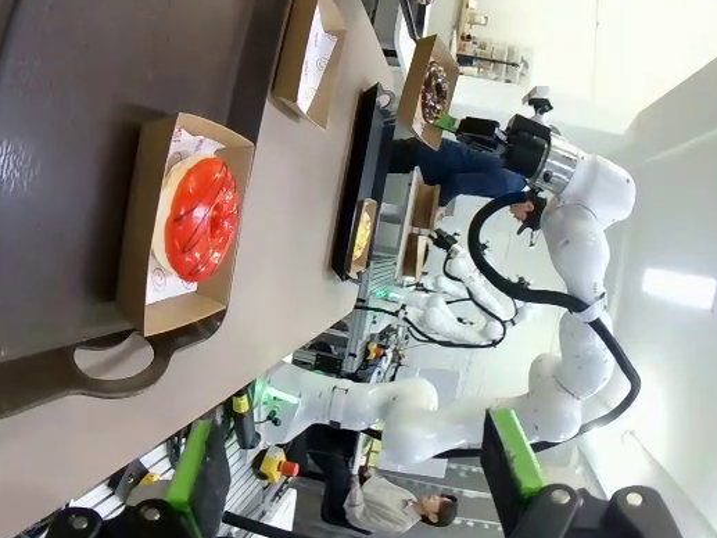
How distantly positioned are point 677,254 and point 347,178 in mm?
2964

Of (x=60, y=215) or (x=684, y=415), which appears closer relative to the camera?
(x=60, y=215)

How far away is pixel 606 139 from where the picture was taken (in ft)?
13.59

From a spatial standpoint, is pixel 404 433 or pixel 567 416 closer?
pixel 567 416

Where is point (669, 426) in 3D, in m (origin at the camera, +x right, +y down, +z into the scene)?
(1.895, 0.980, 2.568)

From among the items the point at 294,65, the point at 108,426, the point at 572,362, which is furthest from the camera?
the point at 572,362

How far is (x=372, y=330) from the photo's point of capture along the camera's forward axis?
8.866ft

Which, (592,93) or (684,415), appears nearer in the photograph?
(684,415)

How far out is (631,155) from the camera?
405.8cm

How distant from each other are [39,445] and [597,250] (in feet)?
2.41

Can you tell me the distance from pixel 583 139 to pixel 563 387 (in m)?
4.05

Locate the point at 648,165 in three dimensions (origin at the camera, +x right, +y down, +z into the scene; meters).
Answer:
(2.425, -0.860, 3.667)

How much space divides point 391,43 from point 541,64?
3524 mm

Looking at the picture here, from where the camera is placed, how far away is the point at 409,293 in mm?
3050

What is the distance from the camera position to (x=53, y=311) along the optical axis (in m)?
0.26

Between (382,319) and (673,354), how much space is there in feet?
6.22

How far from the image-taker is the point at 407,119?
65.4 cm

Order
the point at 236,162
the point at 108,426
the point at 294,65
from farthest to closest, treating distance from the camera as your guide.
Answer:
1. the point at 294,65
2. the point at 236,162
3. the point at 108,426

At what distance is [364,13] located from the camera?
79.3 cm

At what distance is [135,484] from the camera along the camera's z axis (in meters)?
0.60

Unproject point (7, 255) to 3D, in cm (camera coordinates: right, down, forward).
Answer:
(-18.2, -0.6, 21.7)

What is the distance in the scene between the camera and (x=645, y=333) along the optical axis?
321.8 cm

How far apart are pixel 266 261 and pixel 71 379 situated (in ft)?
1.18
